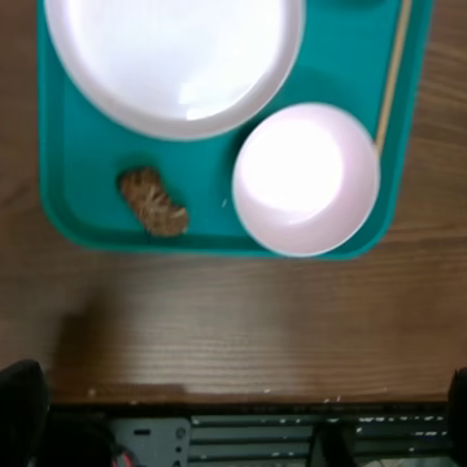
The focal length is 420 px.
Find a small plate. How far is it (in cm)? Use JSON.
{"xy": [179, 65], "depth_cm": 32.7}
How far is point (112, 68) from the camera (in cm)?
31.7
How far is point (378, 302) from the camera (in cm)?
42.8
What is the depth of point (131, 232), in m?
0.36
